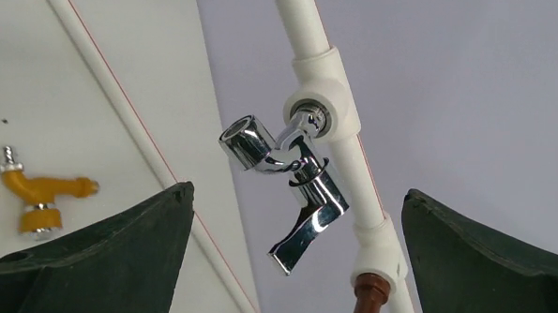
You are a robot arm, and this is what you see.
Q: Using a heat-style depth colormap where near is light and far is dark, would the chrome faucet seen at [247, 141] or the orange-yellow faucet seen at [40, 220] be the darker patch? Answer the orange-yellow faucet seen at [40, 220] or the chrome faucet seen at [247, 141].
A: The orange-yellow faucet
Q: If one person said the chrome faucet seen at [247, 141] is left of the orange-yellow faucet seen at [40, 220] and another said the orange-yellow faucet seen at [40, 220] is left of the chrome faucet seen at [247, 141], which claim would be wrong, the first claim or the second claim?
A: The first claim
Q: If the orange-yellow faucet seen at [40, 220] were nudged slightly leftward in the image, would it get farther sideways from the chrome faucet seen at [247, 141]?
A: Yes
Q: Suppose a sound pulse were emitted from the camera. Which would it hit later, the orange-yellow faucet seen at [40, 220] or the chrome faucet seen at [247, 141]?
A: The orange-yellow faucet
